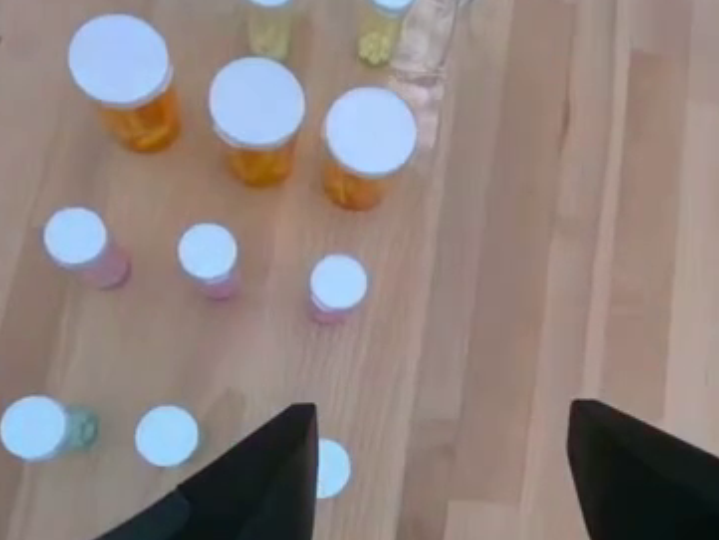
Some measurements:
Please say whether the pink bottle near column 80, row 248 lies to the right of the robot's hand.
no

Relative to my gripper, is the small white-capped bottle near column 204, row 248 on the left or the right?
Left, judging by the image.

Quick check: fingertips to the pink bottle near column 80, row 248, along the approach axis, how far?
The pink bottle near column 80, row 248 is 0.189 m ahead.

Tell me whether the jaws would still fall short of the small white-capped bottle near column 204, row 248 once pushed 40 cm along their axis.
no

